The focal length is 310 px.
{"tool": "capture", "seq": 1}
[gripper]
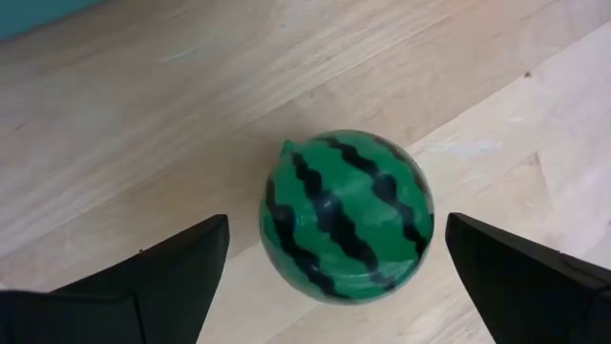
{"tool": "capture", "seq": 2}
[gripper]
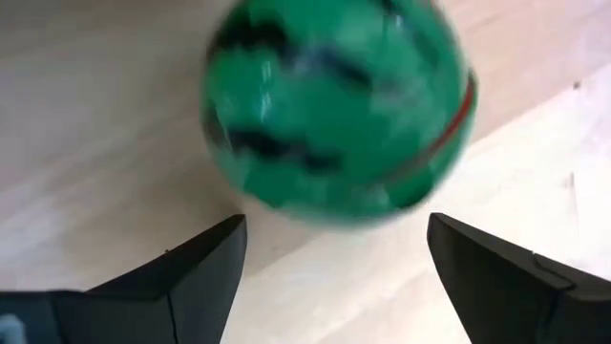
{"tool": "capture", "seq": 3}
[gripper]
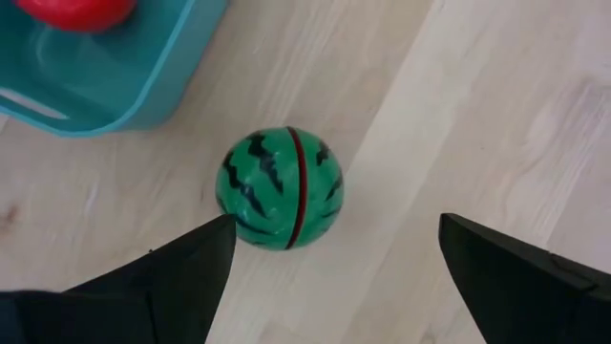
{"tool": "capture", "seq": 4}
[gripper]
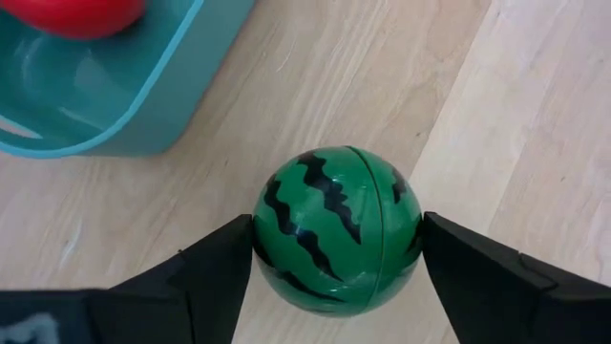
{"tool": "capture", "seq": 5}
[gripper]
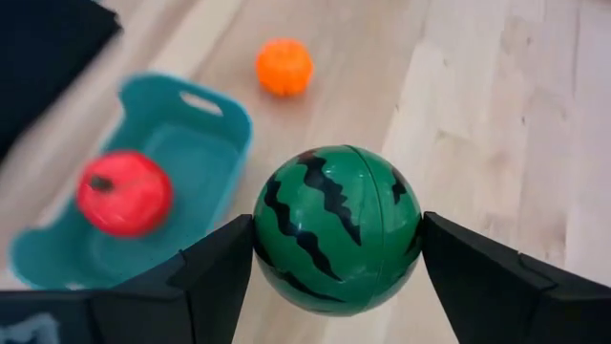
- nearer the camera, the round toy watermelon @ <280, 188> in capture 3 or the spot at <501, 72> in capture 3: The round toy watermelon @ <280, 188> in capture 3
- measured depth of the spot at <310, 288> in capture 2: 125 millimeters
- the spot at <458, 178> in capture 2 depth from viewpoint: 137 millimeters
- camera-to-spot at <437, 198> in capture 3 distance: 194 millimeters
